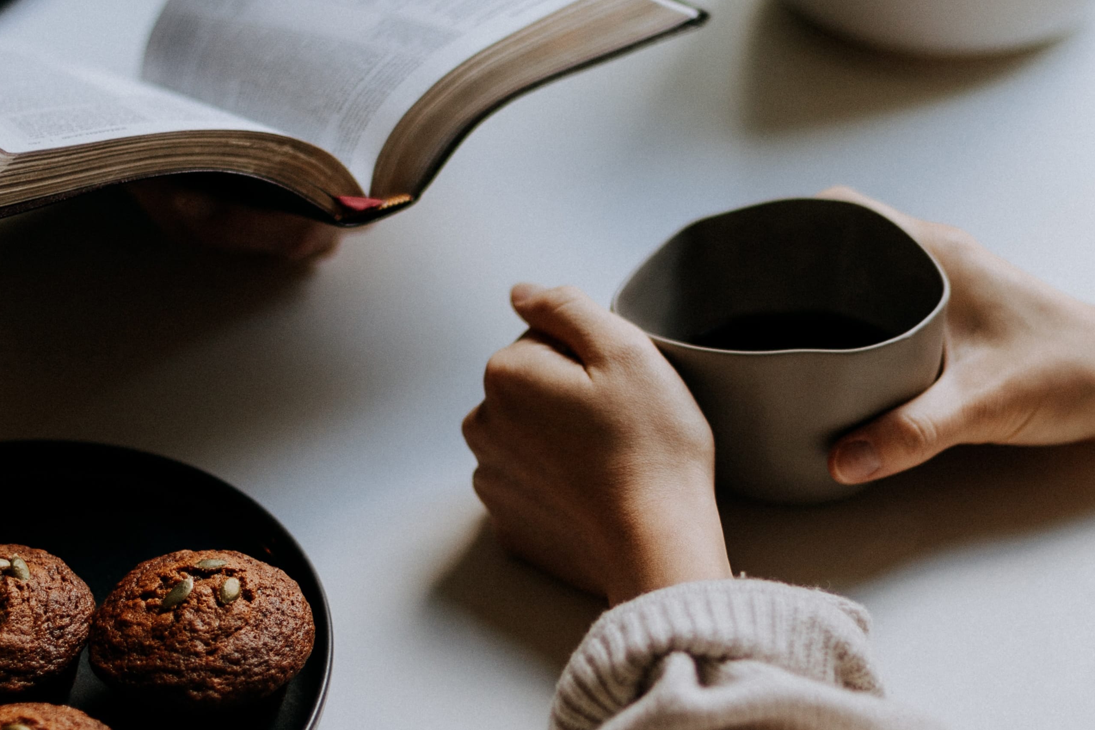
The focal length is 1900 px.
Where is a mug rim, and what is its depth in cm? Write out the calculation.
Pixel: (790, 351)
Edges: (614, 294), (947, 284)
Span in the image = √((947 − 614)² + (294 − 284)²) = 333 px
Physical span ≈ 10.1 cm
Depth = focal length × physical span / span in the image = 1900 × 10.1 / 333 = 57.6 cm
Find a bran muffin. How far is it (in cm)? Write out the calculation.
Pixel: (201, 630)
Edges: (90, 641), (311, 620)
Span in the image = √((311 − 90)² + (641 − 620)²) = 222 px
Physical span ≈ 6.4 cm
Depth = focal length × physical span / span in the image = 1900 × 6.4 / 222 = 54.8 cm
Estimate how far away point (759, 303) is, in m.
0.632
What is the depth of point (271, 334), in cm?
68.1
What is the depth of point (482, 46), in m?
0.661
